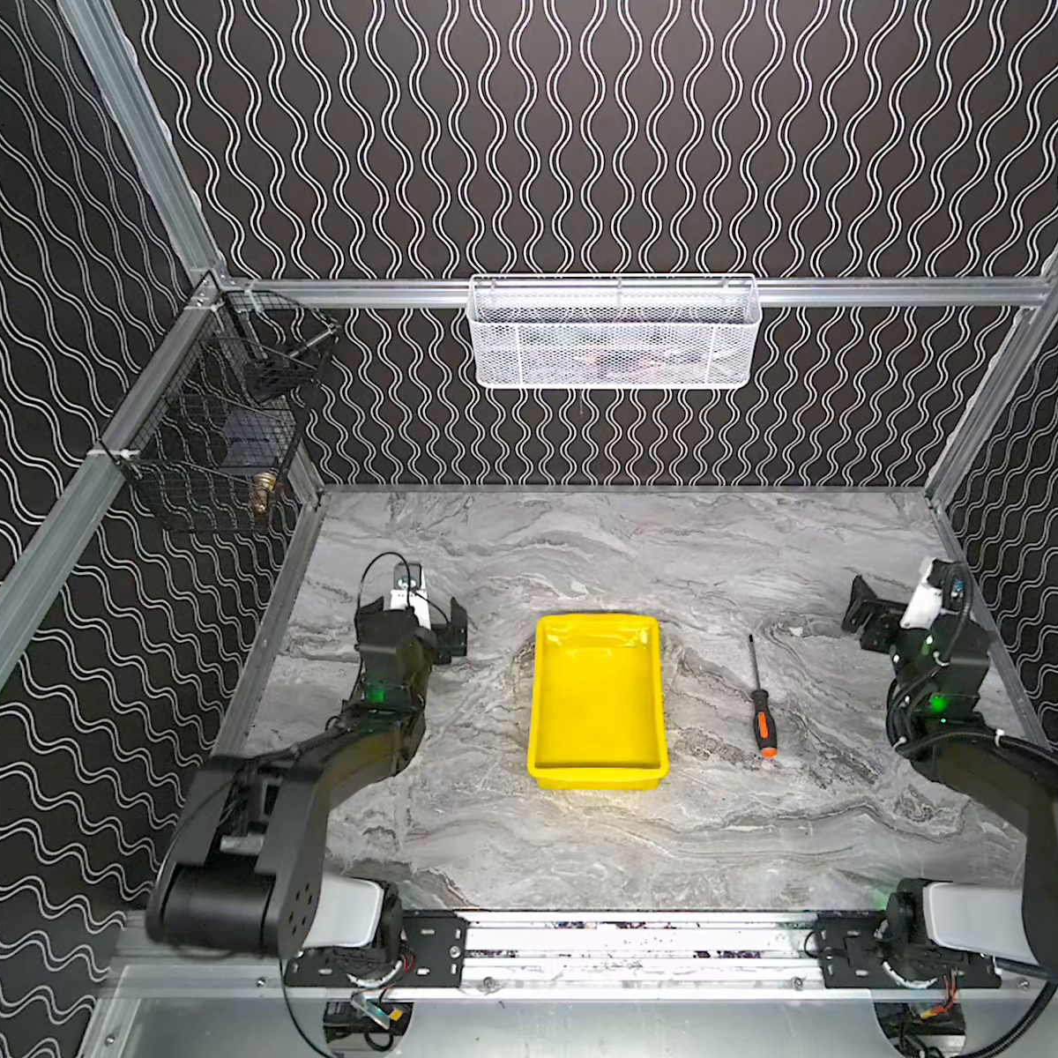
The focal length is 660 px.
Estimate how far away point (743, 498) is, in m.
1.22
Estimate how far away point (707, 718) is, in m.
0.95
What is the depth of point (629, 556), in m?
1.13
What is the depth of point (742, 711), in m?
0.95
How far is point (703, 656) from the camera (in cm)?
101.1
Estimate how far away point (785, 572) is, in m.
1.11
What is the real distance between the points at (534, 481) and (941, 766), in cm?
83.8
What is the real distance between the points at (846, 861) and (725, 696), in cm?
25.9
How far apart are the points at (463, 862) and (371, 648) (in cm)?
32.6
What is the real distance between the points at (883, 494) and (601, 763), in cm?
74.1
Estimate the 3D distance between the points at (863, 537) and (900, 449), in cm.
18.5
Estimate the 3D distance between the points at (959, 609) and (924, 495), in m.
0.50
